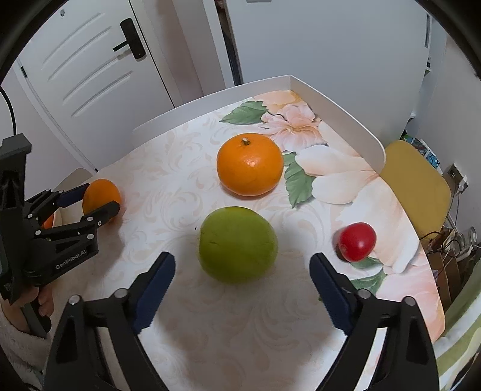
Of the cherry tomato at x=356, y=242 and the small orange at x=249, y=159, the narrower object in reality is the cherry tomato.
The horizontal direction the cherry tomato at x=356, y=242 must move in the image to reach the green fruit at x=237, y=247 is left.
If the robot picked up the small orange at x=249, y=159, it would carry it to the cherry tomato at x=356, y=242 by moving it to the right in the frame.
